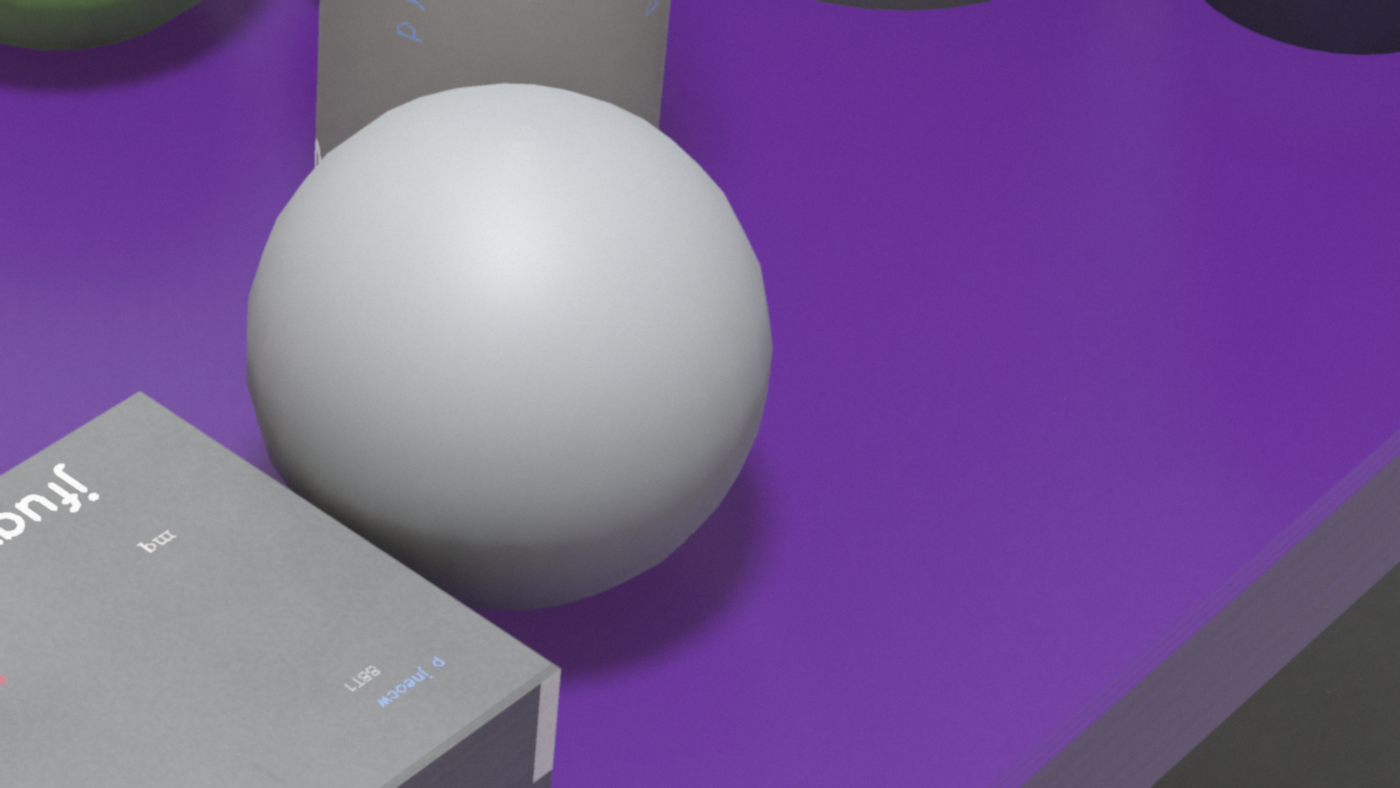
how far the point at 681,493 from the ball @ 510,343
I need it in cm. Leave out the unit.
3.2
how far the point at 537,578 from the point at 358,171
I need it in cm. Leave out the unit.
5.5
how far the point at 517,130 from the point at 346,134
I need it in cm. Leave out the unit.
6.2
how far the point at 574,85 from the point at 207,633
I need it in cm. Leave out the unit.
10.0
